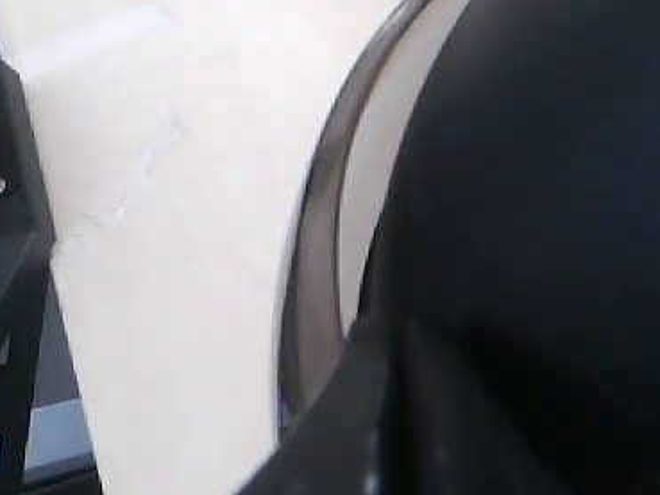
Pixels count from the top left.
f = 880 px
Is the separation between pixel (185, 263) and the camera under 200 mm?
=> no
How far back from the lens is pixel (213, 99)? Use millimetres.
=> 515 mm
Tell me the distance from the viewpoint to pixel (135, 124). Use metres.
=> 0.518 m
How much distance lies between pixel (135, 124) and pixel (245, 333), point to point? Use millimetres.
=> 142 mm
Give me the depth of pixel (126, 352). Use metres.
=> 0.480 m
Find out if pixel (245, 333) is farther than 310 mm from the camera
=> yes
